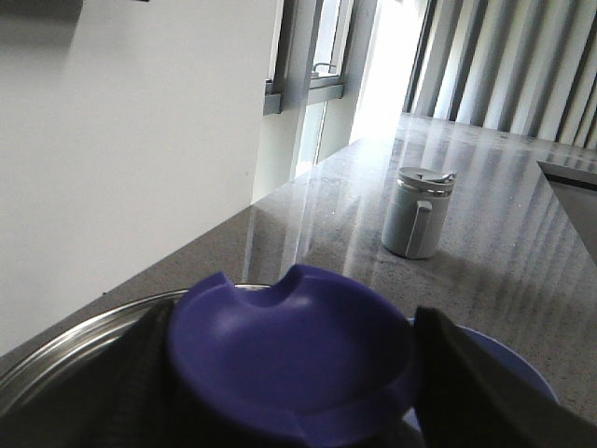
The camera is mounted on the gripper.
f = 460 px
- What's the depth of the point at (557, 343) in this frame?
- 54.6cm
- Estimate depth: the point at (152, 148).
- 49.8cm
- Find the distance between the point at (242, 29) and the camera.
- 61.4cm
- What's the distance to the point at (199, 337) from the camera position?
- 9.8cm
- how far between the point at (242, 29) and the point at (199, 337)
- 58.1cm
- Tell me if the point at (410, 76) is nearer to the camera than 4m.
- Yes
